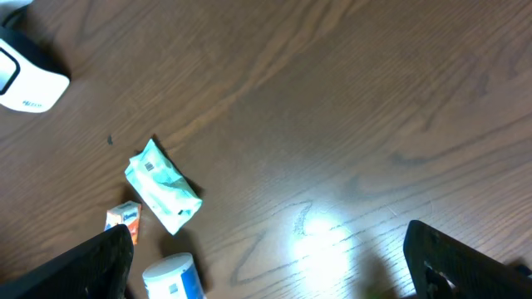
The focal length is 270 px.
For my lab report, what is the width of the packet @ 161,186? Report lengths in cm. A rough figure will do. 7 centimetres
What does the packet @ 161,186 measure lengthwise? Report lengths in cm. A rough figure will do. 13 centimetres
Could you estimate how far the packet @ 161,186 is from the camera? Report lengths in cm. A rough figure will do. 41 centimetres
